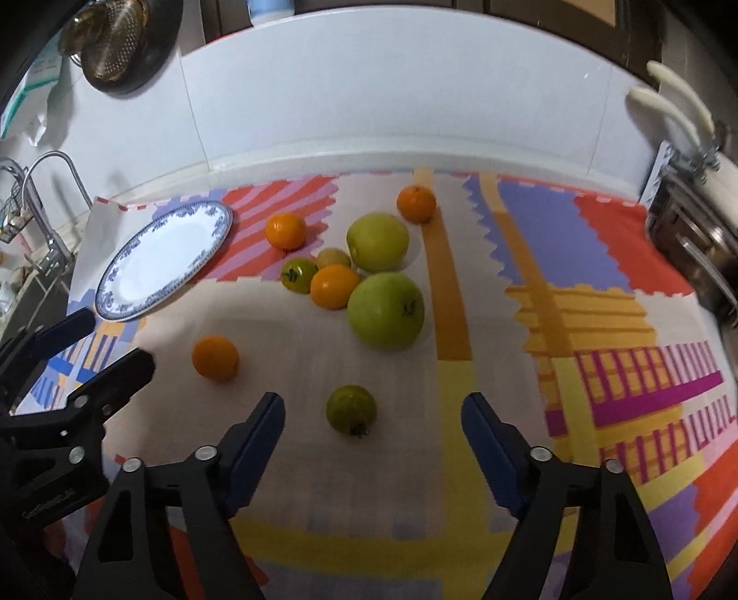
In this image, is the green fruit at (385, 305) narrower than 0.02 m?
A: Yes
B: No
B
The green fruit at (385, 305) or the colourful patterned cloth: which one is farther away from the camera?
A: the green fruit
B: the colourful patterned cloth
B
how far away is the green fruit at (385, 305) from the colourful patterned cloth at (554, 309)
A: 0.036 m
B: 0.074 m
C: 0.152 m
C
